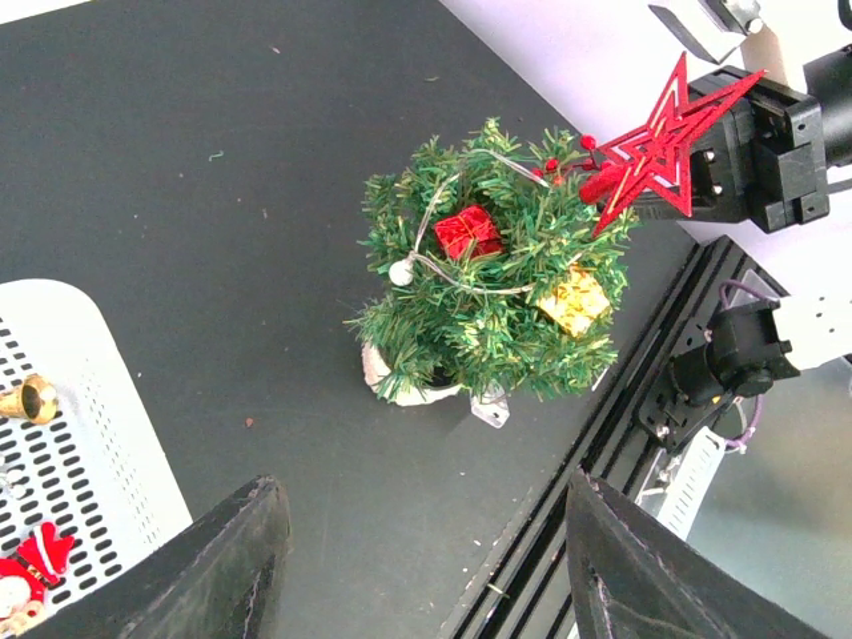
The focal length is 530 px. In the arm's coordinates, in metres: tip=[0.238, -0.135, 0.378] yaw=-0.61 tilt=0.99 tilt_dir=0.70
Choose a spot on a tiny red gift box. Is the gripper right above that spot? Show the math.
Tiny red gift box: at (465, 234)
Going straight down, the gripper lands at: (258, 577)
Error right in the picture ≈ 0.072 m
Error up in the picture ≈ 0.181 m
Picture right, in the arm's axes = (cos(yaw), sin(yaw)) = (cos(-0.61), sin(-0.61)) = (0.820, -0.573)
Picture up, in the arm's axes = (-sin(yaw), cos(yaw)) = (0.573, 0.820)
Move = error right × picture right + error up × picture up = 0.072 × (0.820, -0.573) + 0.181 × (0.573, 0.820) = (0.163, 0.107) m
Goal = tip + move = (0.238, -0.135) + (0.163, 0.107) = (0.401, -0.028) m
Length of the move = √(0.163² + 0.107²) = 0.195 m
Lined up (within 0.02 m)? 0.195 ≥ 0.02, so no
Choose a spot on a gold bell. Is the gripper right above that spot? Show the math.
Gold bell: at (29, 397)
Going straight down, the gripper lands at: (258, 577)
Error right in the picture ≈ -0.179 m
Error up in the picture ≈ 0.109 m
Picture right, in the arm's axes = (cos(yaw), sin(yaw)) = (cos(-0.61), sin(-0.61)) = (0.820, -0.573)
Picture up, in the arm's axes = (-sin(yaw), cos(yaw)) = (0.573, 0.820)
Move = error right × picture right + error up × picture up = -0.179 × (0.820, -0.573) + 0.109 × (0.573, 0.820) = (-0.084, 0.192) m
Goal = tip + move = (0.238, -0.135) + (-0.084, 0.192) = (0.154, 0.057) m
Length of the move = √((-0.084)² + 0.192²) = 0.210 m
Lined up (within 0.02 m)? 0.210 ≥ 0.02, so no
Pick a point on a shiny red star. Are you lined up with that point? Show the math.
Shiny red star: at (648, 145)
Going straight down, the gripper lands at: (258, 577)
Error right in the picture ≈ 0.111 m
Error up in the picture ≈ 0.162 m
Picture right, in the arm's axes = (cos(yaw), sin(yaw)) = (cos(-0.61), sin(-0.61)) = (0.820, -0.573)
Picture up, in the arm's axes = (-sin(yaw), cos(yaw)) = (0.573, 0.820)
Move = error right × picture right + error up × picture up = 0.111 × (0.820, -0.573) + 0.162 × (0.573, 0.820) = (0.184, 0.069) m
Goal = tip + move = (0.238, -0.135) + (0.184, 0.069) = (0.422, -0.066) m
Length of the move = √(0.184² + 0.069²) = 0.197 m
Lined up (within 0.02 m)? 0.197 ≥ 0.02, so no
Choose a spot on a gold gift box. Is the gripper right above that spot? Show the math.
Gold gift box: at (577, 300)
Going straight down, the gripper lands at: (258, 577)
Error right in the picture ≈ 0.142 m
Error up in the picture ≈ 0.147 m
Picture right, in the arm's axes = (cos(yaw), sin(yaw)) = (cos(-0.61), sin(-0.61)) = (0.820, -0.573)
Picture up, in the arm's axes = (-sin(yaw), cos(yaw)) = (0.573, 0.820)
Move = error right × picture right + error up × picture up = 0.142 × (0.820, -0.573) + 0.147 × (0.573, 0.820) = (0.201, 0.039) m
Goal = tip + move = (0.238, -0.135) + (0.201, 0.039) = (0.439, -0.096) m
Length of the move = √(0.201² + 0.039²) = 0.205 m
Lined up (within 0.02 m)? 0.205 ≥ 0.02, so no
